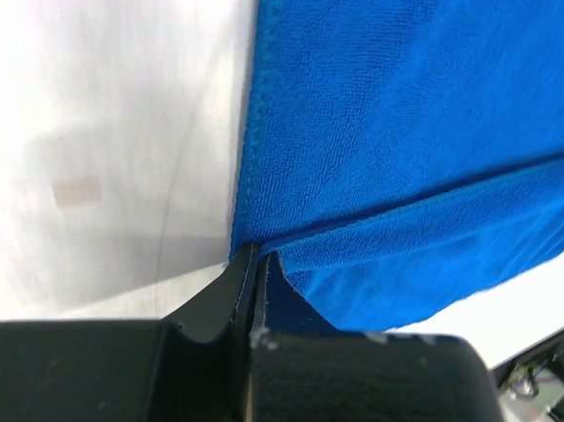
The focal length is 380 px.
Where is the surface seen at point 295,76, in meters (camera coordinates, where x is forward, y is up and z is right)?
(0.116, 0.041, 0.004)

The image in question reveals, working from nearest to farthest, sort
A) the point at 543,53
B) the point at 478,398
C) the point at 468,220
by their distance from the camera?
the point at 478,398 < the point at 543,53 < the point at 468,220

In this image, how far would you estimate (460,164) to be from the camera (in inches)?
7.10

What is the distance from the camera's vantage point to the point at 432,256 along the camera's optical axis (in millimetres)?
215

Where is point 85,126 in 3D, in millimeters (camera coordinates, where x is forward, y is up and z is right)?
(99, 23, -52)

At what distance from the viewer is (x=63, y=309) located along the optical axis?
0.422 ft

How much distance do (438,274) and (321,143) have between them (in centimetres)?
14.0

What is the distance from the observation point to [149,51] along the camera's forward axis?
9.6cm

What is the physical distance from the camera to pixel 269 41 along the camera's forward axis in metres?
0.11

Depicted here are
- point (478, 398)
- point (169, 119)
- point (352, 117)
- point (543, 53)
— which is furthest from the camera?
point (543, 53)

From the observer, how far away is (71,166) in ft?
0.34

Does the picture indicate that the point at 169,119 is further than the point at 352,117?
No

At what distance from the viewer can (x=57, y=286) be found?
0.12 m

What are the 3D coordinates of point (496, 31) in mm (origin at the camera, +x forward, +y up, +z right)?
(143, 67, 80)

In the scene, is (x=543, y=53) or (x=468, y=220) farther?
(x=468, y=220)

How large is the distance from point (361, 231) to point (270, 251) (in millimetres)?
51

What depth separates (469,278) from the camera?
252mm

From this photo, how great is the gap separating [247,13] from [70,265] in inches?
3.70

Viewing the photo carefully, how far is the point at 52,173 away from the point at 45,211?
1.3 cm

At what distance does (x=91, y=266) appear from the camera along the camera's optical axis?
124mm

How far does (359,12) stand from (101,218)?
0.10m

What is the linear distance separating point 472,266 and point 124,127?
221mm

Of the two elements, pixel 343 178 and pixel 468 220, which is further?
pixel 468 220
